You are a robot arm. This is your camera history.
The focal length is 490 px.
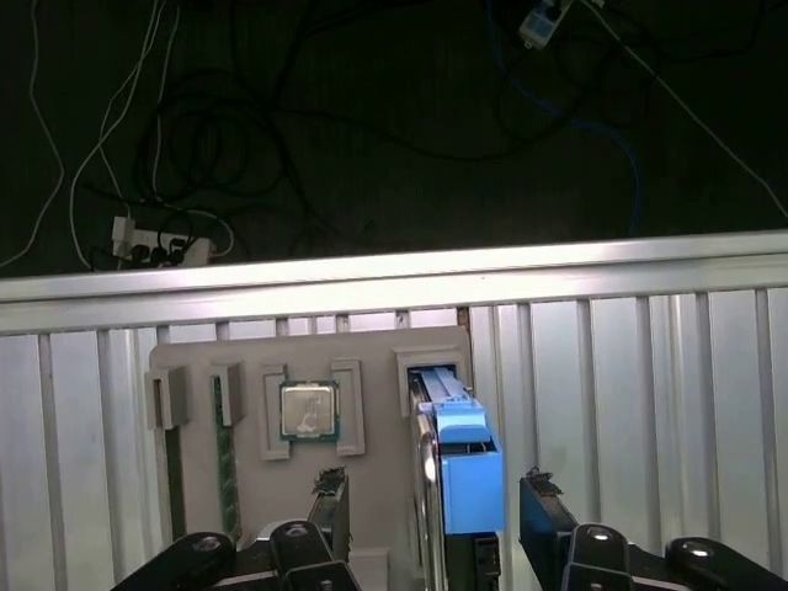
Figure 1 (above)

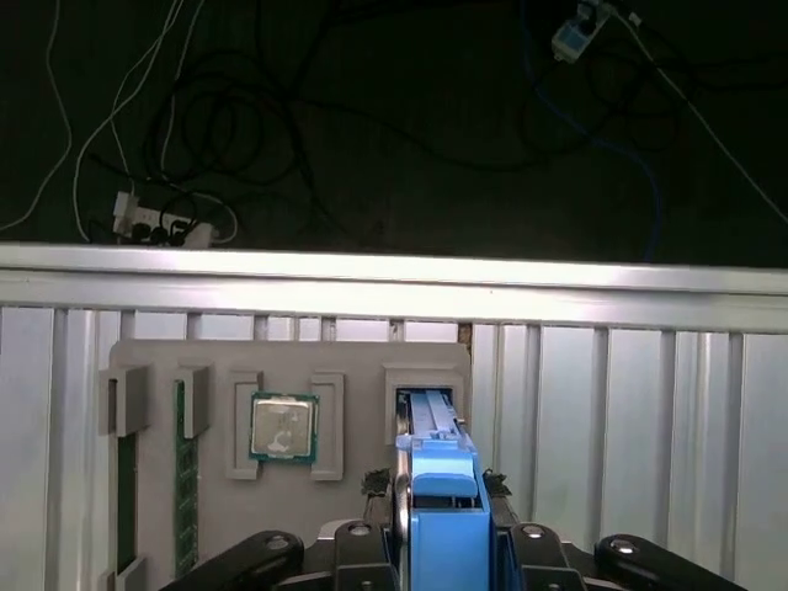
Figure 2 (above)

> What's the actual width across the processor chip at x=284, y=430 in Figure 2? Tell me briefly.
About 3.5 centimetres, judging by the image.
